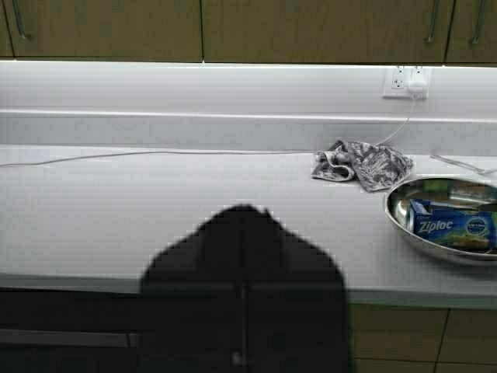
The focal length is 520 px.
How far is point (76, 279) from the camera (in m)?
0.83
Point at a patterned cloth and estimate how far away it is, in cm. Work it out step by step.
Pixel: (378, 166)
Edges: (316, 156), (407, 174)
Apparent size = sqrt((407 - 316)**2 + (174 - 156)**2) = 93 px
Physical size ~ 20.2 cm
Distance = focal length * physical size / apparent size = 520 * 20.2 / 93 = 112.9 cm
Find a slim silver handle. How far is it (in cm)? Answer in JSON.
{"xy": [26, 36], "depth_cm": 86.8}
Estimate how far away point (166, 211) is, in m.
1.01
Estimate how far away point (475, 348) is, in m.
0.87
